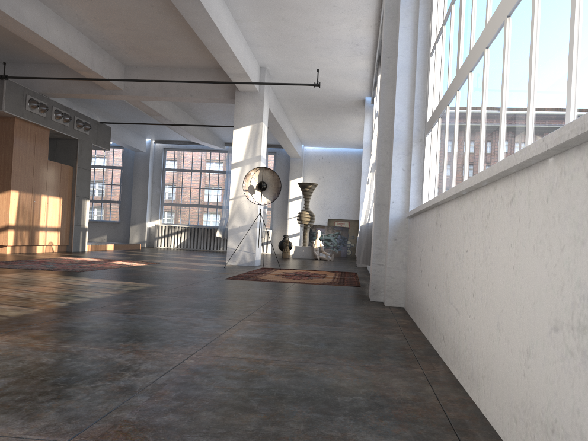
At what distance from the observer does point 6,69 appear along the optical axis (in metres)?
11.4

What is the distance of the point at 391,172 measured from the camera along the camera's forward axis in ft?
16.2

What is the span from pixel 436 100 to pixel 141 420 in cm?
344

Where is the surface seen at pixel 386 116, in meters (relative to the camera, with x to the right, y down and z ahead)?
(0.93, -1.05, 5.28)

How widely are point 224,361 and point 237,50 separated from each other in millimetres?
7123

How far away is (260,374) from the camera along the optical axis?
2.23 metres

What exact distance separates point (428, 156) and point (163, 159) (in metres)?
16.8

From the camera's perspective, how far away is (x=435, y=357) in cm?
271

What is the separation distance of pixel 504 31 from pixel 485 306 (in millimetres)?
1219

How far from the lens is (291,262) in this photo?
41.5 ft

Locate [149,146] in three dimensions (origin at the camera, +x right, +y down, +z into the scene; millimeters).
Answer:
(-5326, -2742, 19753)

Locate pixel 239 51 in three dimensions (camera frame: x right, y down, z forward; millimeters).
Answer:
(-900, -2781, 8767)

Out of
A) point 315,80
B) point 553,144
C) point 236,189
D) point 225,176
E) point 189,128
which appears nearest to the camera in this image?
point 553,144

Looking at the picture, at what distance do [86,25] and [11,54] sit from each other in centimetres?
279

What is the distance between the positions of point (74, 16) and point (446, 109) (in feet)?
23.8

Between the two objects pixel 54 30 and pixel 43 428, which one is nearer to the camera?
pixel 43 428

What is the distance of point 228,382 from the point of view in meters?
2.09

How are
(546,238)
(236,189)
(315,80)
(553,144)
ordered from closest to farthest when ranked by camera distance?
(553,144)
(546,238)
(236,189)
(315,80)

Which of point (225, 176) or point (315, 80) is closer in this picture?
point (315, 80)

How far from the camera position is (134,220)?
1971 cm

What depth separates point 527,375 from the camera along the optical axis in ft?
4.53

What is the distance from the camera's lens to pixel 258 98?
10583 mm

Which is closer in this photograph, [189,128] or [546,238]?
[546,238]
